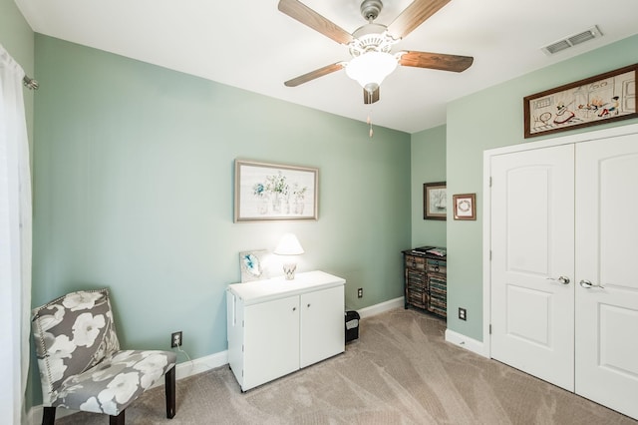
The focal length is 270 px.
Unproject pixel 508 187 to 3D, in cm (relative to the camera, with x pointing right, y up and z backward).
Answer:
(174, 23, -246)

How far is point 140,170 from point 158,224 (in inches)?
17.9

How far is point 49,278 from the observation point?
1839mm

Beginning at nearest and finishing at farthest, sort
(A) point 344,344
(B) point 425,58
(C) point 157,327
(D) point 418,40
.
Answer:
(B) point 425,58
(D) point 418,40
(C) point 157,327
(A) point 344,344

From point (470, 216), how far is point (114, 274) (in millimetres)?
3214

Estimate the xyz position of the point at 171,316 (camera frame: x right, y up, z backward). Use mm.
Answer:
(-1236, -876, -2258)

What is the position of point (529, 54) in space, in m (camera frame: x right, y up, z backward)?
(1.61, 1.21, -2.06)

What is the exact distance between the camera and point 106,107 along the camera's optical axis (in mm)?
2014

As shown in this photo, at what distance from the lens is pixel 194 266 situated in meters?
2.35

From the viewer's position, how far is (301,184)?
116 inches

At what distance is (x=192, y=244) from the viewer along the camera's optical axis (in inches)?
92.4

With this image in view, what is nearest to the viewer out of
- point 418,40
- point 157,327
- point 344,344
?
point 418,40

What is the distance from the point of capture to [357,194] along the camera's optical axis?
3488mm

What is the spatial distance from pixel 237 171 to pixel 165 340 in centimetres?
157

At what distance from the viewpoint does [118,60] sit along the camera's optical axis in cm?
206

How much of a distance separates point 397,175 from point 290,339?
8.78 ft

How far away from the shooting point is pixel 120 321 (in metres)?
2.06

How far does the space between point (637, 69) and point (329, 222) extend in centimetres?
270

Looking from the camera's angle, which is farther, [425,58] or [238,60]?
[238,60]

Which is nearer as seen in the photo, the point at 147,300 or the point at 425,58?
the point at 425,58

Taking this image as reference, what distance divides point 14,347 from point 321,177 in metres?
2.61

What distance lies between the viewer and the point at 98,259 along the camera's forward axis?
6.54 feet
